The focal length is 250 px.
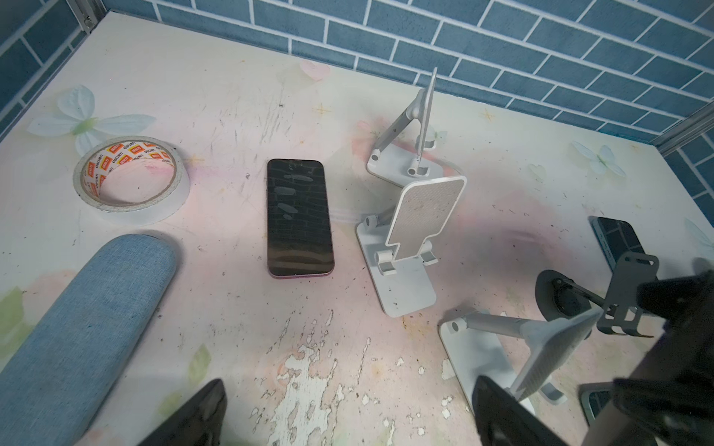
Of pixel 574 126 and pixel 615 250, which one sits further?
pixel 574 126

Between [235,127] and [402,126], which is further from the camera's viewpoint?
[235,127]

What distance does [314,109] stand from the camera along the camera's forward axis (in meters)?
0.390

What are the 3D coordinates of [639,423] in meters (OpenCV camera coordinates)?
(0.111, 0.063, 0.094)

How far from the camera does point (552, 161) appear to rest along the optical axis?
1.535 feet

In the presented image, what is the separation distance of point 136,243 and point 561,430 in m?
0.451

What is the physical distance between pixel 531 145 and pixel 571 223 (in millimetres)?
161

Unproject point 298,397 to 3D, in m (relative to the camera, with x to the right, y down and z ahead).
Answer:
(-0.044, 0.129, 0.225)

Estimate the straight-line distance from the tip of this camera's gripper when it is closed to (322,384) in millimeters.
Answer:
158

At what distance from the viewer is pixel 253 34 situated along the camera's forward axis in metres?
0.445

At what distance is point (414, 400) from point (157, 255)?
27.1cm

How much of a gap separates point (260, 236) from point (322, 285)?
0.285 feet

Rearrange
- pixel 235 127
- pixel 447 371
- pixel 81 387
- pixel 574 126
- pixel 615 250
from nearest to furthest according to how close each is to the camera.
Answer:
pixel 81 387, pixel 447 371, pixel 235 127, pixel 615 250, pixel 574 126

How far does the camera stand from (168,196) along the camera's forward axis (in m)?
0.254

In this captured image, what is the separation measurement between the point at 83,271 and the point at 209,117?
22.8 centimetres

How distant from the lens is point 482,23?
424mm

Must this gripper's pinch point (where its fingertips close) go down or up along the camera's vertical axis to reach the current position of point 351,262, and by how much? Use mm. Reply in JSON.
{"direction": "up", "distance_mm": 30}

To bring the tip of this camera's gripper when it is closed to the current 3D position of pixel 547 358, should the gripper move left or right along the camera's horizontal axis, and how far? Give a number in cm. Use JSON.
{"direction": "right", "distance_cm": 14.8}

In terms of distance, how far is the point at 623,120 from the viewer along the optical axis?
0.570 metres

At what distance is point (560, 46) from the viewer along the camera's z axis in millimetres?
450

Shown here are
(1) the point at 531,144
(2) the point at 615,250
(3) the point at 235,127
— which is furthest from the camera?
(1) the point at 531,144

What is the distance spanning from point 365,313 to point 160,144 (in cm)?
28.5

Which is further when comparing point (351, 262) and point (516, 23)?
point (516, 23)

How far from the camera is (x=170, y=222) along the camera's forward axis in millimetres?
267

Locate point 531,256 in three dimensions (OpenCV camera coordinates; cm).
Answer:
(26.2, 1.7, 35.5)

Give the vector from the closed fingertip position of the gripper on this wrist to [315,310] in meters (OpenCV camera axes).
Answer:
(-0.033, 0.014, 0.166)

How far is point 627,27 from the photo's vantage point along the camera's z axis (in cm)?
42.6
